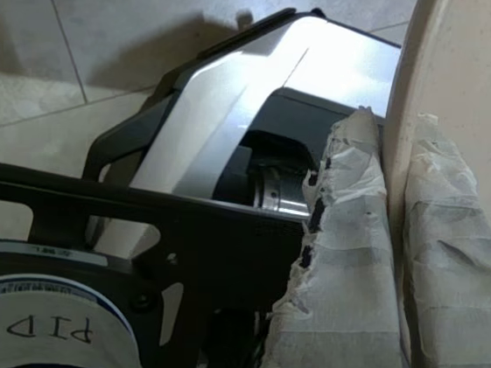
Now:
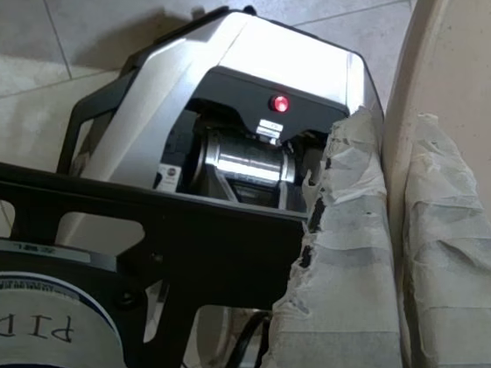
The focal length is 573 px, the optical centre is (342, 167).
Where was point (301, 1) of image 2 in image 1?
[368, 3]
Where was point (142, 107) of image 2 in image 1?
[183, 141]
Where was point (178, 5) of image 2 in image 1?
[221, 9]
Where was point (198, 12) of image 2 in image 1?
[244, 18]
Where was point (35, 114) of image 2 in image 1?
[41, 147]
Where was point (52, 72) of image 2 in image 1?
[61, 94]
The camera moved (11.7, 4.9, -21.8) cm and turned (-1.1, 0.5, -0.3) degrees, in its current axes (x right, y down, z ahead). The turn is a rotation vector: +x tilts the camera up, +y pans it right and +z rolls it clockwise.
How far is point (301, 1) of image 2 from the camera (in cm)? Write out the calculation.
Match in image 1: (368, 3)
Lens distortion: small
Corrected for the turn = (368, 3) rotated by (1.1, -0.5, 0.3) degrees = (364, -9)
Parallax in x = 364 - 301 = 63 px
Pixels from centre = 364 - 342 = 22 px
Depth = (focal length · move right - pixels from centre · move ahead) / parallax = (573 · 11.7 - 22 · (-21.8)) / 63 = (6704.1 - (-479.6)) / 63 = 7183.7 / 63 = 114.0 cm
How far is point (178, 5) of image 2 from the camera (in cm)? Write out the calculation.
Match in image 1: (221, 9)
Lens distortion: small
Corrected for the turn = (221, 9) rotated by (1.1, -0.5, 0.3) degrees = (216, -4)
Parallax in x = 216 - 178 = 38 px
Pixels from centre = 216 - 342 = -126 px
Depth = (focal length · move right - pixels from centre · move ahead) / parallax = (573 · 11.7 - (-126) · (-21.8)) / 38 = (6704.1 - 2746.8) / 38 = 3957.3 / 38 = 104.1 cm
